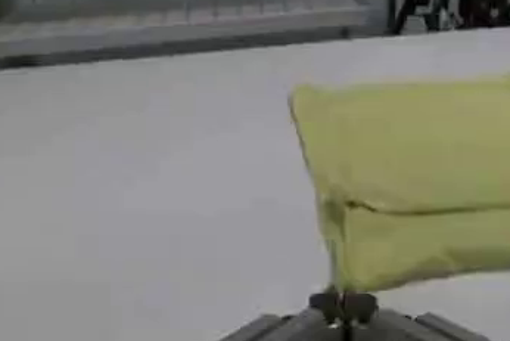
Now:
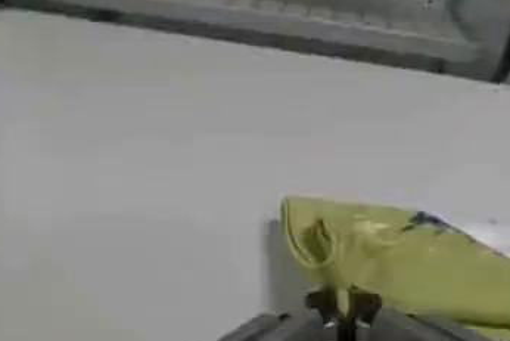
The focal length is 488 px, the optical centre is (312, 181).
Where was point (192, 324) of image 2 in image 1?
[187, 242]
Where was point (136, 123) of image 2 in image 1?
[99, 135]
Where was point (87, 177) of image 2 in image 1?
[78, 180]
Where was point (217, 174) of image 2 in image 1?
[174, 154]
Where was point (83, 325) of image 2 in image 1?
[116, 260]
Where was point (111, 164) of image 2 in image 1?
[92, 167]
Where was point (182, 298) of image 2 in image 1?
[175, 230]
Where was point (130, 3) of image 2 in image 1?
[45, 44]
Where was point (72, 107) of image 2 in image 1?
[43, 136]
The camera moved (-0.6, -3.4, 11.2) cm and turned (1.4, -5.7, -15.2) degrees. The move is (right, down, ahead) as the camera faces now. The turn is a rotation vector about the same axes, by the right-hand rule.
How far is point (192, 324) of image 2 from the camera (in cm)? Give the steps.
Same point in image 1: (187, 242)
Lens distortion: small
With the camera's turn undone = (187, 242) rotated by (-1.4, 5.7, 15.2) degrees = (224, 225)
Disparity in y = 225 - 324 = -99 px
Pixels from centre = 225 - 181 = 44 px
Depth = (focal length * move down - pixels from centre * move ahead) / disparity = (488 * (-3.4) - 44 * 11.2) / (-99) = (-1659.2 - 492.8) / (-99) = -2152 / (-99) = 21.7 cm
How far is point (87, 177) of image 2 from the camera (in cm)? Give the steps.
Same point in image 1: (78, 180)
Lens distortion: small
With the camera's turn undone = (78, 180) rotated by (-1.4, 5.7, 15.2) degrees = (141, 139)
Disparity in x = 141 - 87 = 54 px
Pixels from centre = 141 - 312 = -171 px
Depth = (focal length * move right - pixels from centre * move ahead) / disparity = (488 * (-0.6) - (-171) * 11.2) / 54 = (-292.8 - (-1915.2)) / 54 = 1622.4 / 54 = 30.0 cm
